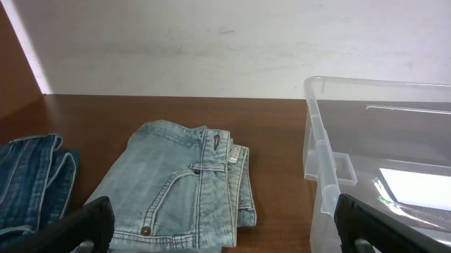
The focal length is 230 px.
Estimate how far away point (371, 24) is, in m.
0.52
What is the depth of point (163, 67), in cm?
60.9
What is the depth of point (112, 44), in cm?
58.7
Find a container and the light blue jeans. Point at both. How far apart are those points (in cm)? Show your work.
Container: at (378, 139), depth ≈ 38.2 cm
Light blue jeans: at (177, 190), depth ≈ 29.0 cm
Gap in the image plane ≈ 32.2 cm
Depth gap = 38.2 − 29.0 = 9.2 cm
Total distance = √(gap in the image plane² + depth gap²) = √(32.2² + 9.2²) = 33.5 cm
